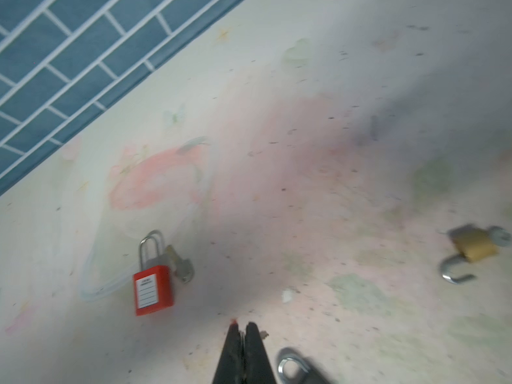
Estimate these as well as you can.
Looking at this photo, which side of the red padlock near (151, 281) holds the brass padlock near (474, 242), right or left? Format: JSON
=> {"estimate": "right"}
A laser rangefinder at the camera fires one pulse that strikes both the red padlock near (151, 281) and the brass padlock near (474, 242). Does the reflection off the red padlock near (151, 281) come back later? Format: JSON
=> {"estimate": "yes"}
If the gripper is at the image centre, which way, right or left, must it move in the image to reach the brass padlock near (474, 242)? Format: JSON
=> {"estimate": "right"}
